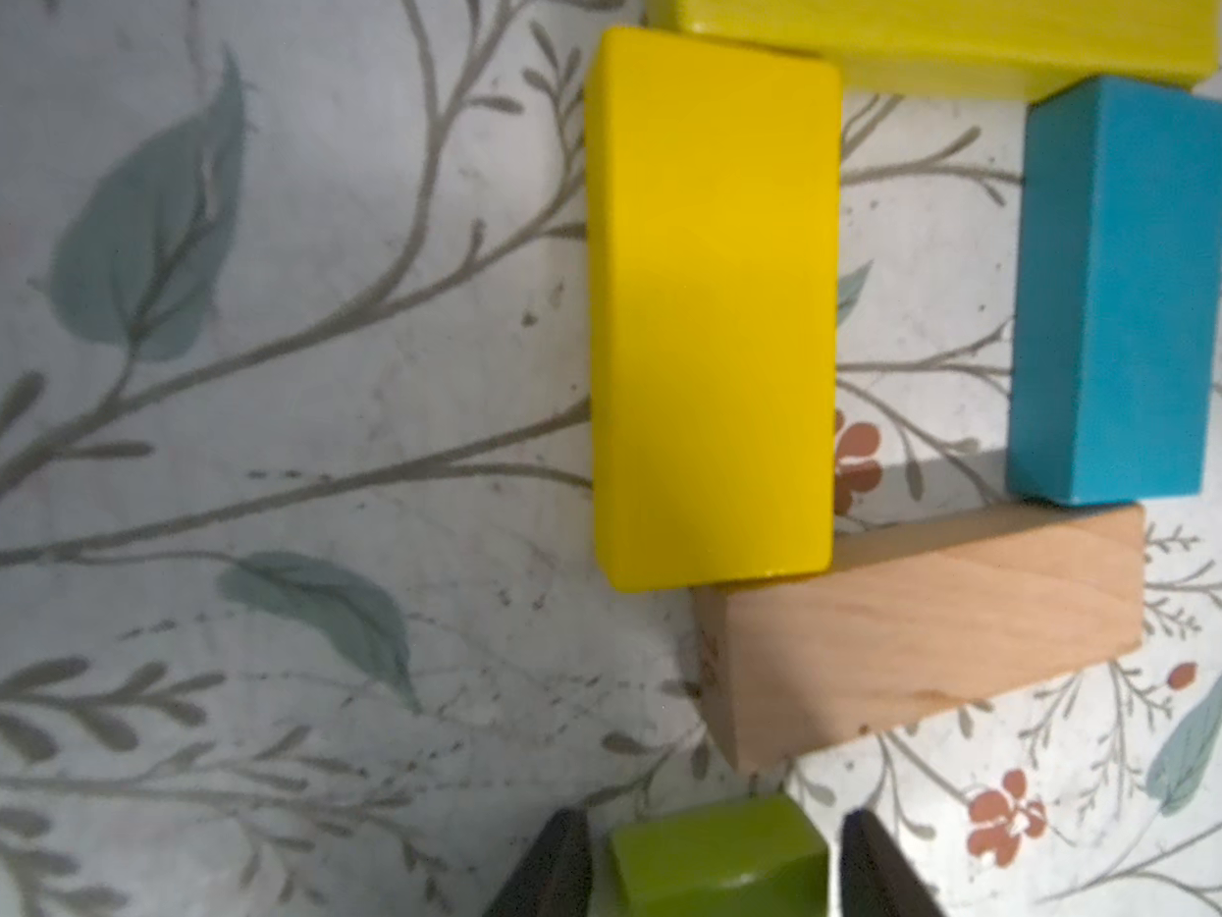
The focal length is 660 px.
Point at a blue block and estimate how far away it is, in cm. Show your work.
Position in the image: (1125, 143)
Edges: (1018, 286), (1217, 297)
Span in pixels = √((1217 - 1018)² + (297 - 286)²) = 199 px
Actual span ≈ 3.2 cm
Depth = focal length · actual span / span in pixels = 660 · 3.2 / 199 = 10.6 cm
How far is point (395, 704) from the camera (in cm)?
8.7
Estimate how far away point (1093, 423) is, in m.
0.103
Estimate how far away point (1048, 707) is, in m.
0.127
